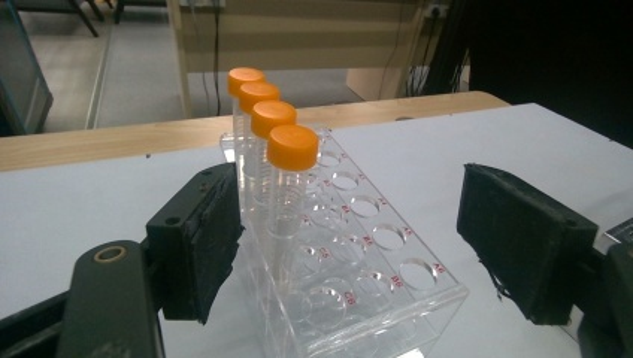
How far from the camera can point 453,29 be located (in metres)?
1.331

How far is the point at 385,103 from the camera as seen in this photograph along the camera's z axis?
53.0cm

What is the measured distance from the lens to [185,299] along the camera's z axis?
0.069 m

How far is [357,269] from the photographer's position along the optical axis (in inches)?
5.86

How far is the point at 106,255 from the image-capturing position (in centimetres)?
6.1

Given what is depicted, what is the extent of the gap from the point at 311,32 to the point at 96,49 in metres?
1.931

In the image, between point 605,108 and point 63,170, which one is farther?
point 605,108

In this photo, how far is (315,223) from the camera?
0.556 feet

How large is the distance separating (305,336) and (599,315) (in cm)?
8.9

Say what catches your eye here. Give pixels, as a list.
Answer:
- clear rack [351,246]

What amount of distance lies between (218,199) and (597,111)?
1234 mm

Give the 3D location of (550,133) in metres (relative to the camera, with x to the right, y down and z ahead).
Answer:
(0.336, -0.065, 0.461)

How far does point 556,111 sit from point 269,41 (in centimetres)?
113.7

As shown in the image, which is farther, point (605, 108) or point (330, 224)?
point (605, 108)

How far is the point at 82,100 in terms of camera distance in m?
1.785

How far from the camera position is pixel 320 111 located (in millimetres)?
479

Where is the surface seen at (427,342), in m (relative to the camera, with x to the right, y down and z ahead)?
(0.058, 0.085, 0.167)

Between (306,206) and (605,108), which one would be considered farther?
(605,108)
